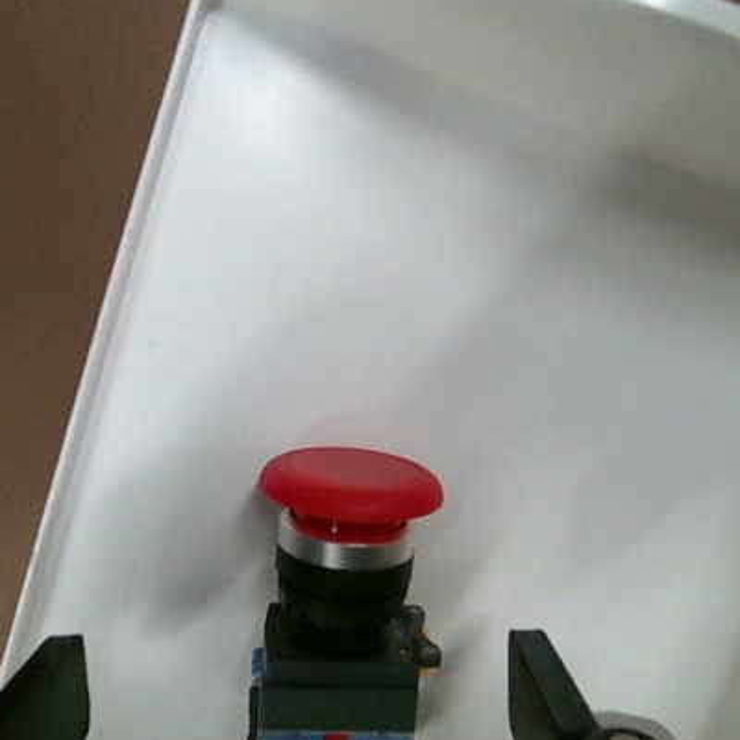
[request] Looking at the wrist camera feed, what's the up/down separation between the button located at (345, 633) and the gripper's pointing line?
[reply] up: 12 millimeters
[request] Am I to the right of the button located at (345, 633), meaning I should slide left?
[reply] no
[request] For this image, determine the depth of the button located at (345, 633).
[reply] 144 millimeters
